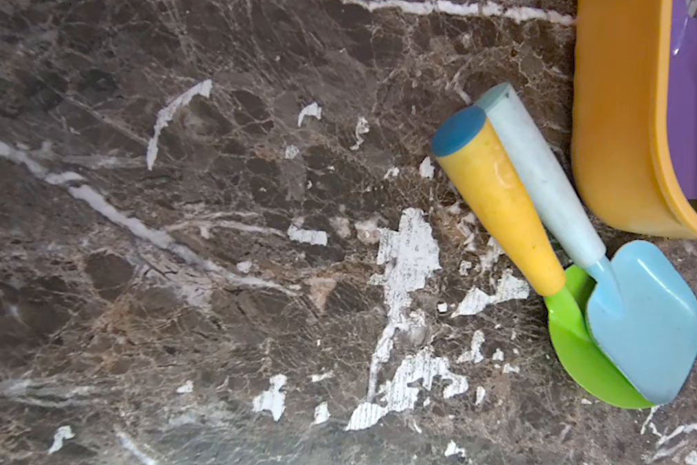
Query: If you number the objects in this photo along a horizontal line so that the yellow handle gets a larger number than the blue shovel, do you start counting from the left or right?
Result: right
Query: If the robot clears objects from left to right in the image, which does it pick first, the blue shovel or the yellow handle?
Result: the yellow handle
